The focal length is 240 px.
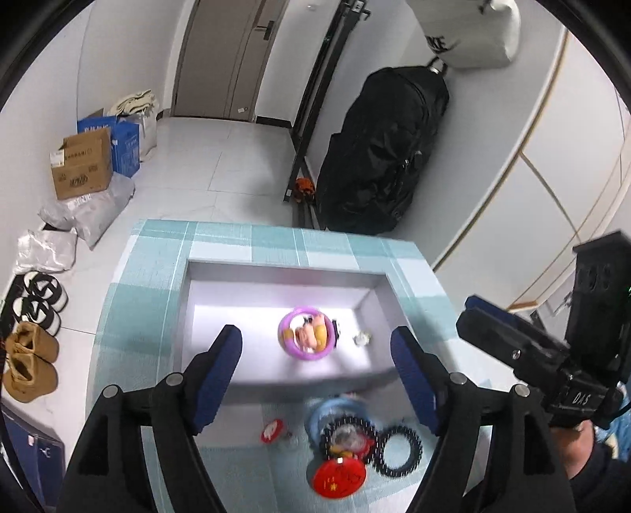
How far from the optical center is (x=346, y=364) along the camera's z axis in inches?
8.56

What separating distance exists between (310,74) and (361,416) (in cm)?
227.1

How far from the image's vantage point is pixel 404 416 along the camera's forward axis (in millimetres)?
191

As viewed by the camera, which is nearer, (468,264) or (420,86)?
(420,86)

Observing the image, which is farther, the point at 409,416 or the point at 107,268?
the point at 107,268

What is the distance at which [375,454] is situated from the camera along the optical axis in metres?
0.15

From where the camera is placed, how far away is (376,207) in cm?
49.5

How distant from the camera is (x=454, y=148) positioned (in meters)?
0.39

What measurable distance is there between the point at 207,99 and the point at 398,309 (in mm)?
2478

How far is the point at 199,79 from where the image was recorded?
5.043 feet

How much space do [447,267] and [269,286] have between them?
44.2cm

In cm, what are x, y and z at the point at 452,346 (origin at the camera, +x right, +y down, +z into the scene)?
(18.0, 10.1, 27.0)

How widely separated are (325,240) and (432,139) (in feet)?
1.07

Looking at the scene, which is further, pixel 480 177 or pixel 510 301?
pixel 510 301

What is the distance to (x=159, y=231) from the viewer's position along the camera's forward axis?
255 millimetres

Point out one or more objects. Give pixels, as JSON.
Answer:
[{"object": "grey box", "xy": [252, 379]}]

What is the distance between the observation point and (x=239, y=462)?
0.428ft

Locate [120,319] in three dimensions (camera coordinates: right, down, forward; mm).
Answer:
(-180, 46, 168)
